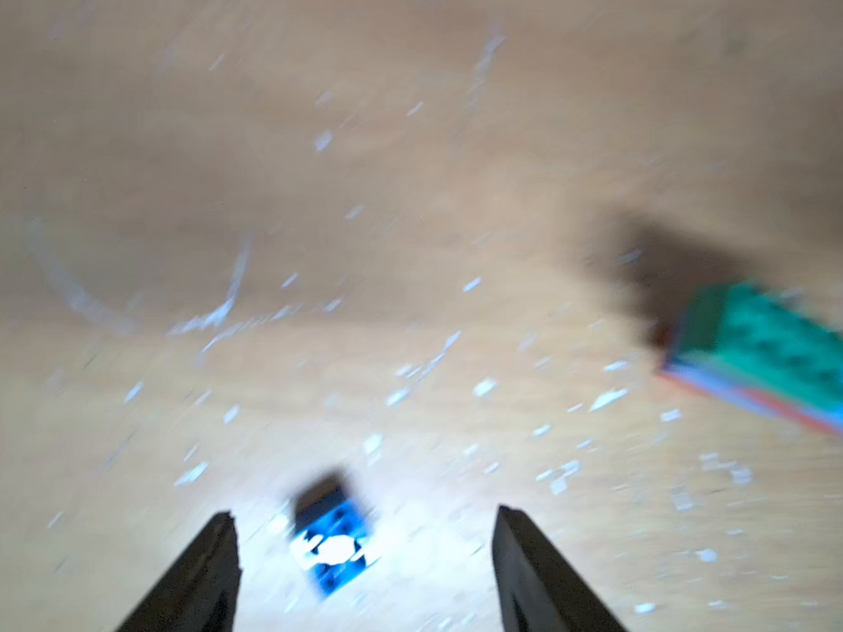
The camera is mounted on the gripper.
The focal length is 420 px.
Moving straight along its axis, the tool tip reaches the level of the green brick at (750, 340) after 91 mm.
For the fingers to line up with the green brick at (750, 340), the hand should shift 167 mm to the right.
